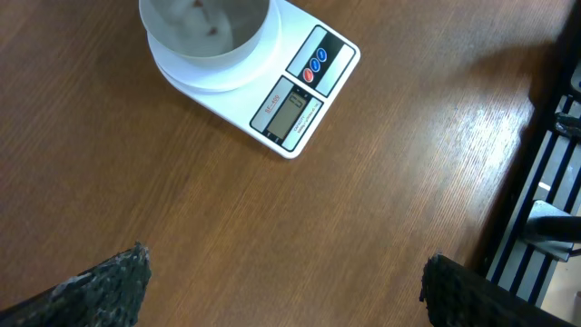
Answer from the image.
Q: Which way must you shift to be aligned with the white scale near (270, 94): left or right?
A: left
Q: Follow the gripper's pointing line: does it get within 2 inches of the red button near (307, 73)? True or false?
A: true
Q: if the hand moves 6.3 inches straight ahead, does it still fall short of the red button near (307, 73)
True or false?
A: true
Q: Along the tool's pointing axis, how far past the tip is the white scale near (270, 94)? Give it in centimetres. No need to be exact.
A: approximately 25 centimetres
